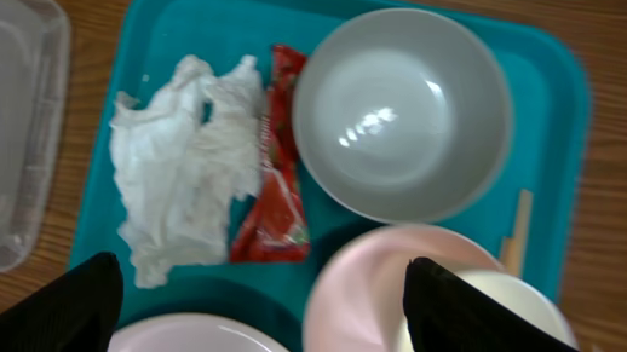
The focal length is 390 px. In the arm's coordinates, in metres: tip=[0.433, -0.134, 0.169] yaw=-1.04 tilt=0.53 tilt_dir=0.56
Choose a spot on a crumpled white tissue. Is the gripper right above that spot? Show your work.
Crumpled white tissue: pixel (179, 163)
Where the gripper would land: (265, 208)
Error right in the image ≈ -0.051 m
Error up in the image ≈ 0.025 m
Image right, in the arm's axes = (cos(yaw), sin(yaw)) = (cos(-1.04), sin(-1.04)) = (0.506, -0.862)
Image up, in the arm's axes = (-sin(yaw), cos(yaw)) = (0.862, 0.506)
Move = error right × image right + error up × image up = -0.051 × (0.506, -0.862) + 0.025 × (0.862, 0.506) = (-0.004, 0.057) m
Target = tip + move = (0.433, -0.134) + (-0.004, 0.057) = (0.429, -0.077) m
Distance to move = √((-0.004)² + 0.057²) = 0.057 m
Lined up (within 0.02 m)? 0.057 ≥ 0.02, so no
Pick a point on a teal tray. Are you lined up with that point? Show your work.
Teal tray: pixel (179, 0)
Where the gripper would land: (265, 208)
Error right in the image ≈ -0.062 m
Error up in the image ≈ 0.139 m
Image right, in the arm's axes = (cos(yaw), sin(yaw)) = (cos(-1.04), sin(-1.04)) = (0.506, -0.862)
Image up, in the arm's axes = (-sin(yaw), cos(yaw)) = (0.862, 0.506)
Move = error right × image right + error up × image up = -0.062 × (0.506, -0.862) + 0.139 × (0.862, 0.506) = (0.088, 0.124) m
Target = tip + move = (0.433, -0.134) + (0.088, 0.124) = (0.521, -0.010) m
Distance to move = √(0.088² + 0.124²) = 0.152 m
Lined up (within 0.02 m)? 0.152 ≥ 0.02, so no
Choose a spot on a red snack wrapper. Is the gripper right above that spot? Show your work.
Red snack wrapper: pixel (279, 163)
Where the gripper would land: (265, 208)
Error right in the image ≈ 0.007 m
Error up in the image ≈ 0.026 m
Image right, in the arm's axes = (cos(yaw), sin(yaw)) = (cos(-1.04), sin(-1.04)) = (0.506, -0.862)
Image up, in the arm's axes = (-sin(yaw), cos(yaw)) = (0.862, 0.506)
Move = error right × image right + error up × image up = 0.007 × (0.506, -0.862) + 0.026 × (0.862, 0.506) = (0.026, 0.007) m
Target = tip + move = (0.433, -0.134) + (0.026, 0.007) = (0.459, -0.127) m
Distance to move = √(0.026² + 0.007²) = 0.027 m
Lined up (within 0.02 m)? 0.027 ≥ 0.02, so no
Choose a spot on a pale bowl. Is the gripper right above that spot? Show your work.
Pale bowl: pixel (398, 115)
Where the gripper would land: (265, 208)
Error right in the image ≈ 0.087 m
Error up in the image ≈ 0.059 m
Image right, in the arm's axes = (cos(yaw), sin(yaw)) = (cos(-1.04), sin(-1.04)) = (0.506, -0.862)
Image up, in the arm's axes = (-sin(yaw), cos(yaw)) = (0.862, 0.506)
Move = error right × image right + error up × image up = 0.087 × (0.506, -0.862) + 0.059 × (0.862, 0.506) = (0.095, -0.045) m
Target = tip + move = (0.433, -0.134) + (0.095, -0.045) = (0.528, -0.179) m
Distance to move = √(0.095² + (-0.045)²) = 0.105 m
Lined up (within 0.02 m)? 0.105 ≥ 0.02, so no
